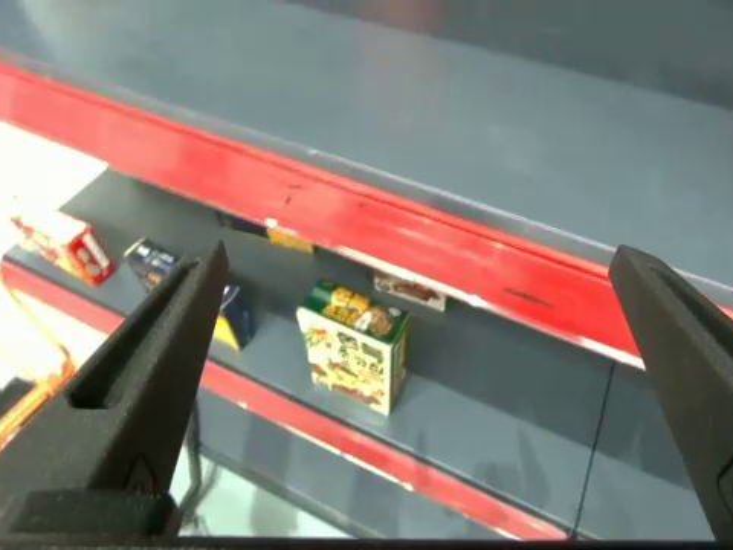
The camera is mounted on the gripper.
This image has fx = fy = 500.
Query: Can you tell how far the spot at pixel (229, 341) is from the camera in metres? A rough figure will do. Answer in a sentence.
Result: It's about 0.66 metres away.
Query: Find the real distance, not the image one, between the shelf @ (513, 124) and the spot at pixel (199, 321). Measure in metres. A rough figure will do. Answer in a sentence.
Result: It's about 0.23 metres.
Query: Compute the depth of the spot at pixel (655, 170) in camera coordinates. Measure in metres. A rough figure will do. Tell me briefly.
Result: Around 0.26 metres.
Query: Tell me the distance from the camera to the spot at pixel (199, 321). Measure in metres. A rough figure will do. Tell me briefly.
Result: About 0.11 metres.
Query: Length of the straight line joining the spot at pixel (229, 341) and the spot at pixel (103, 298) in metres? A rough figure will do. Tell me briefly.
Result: Straight line: 0.21 metres.
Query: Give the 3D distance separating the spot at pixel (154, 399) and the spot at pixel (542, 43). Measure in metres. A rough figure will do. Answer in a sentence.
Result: I get 0.34 metres.
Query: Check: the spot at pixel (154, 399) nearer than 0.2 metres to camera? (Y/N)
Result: Y.
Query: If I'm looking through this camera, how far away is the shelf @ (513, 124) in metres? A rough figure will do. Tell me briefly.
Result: Somewhere near 0.28 metres.
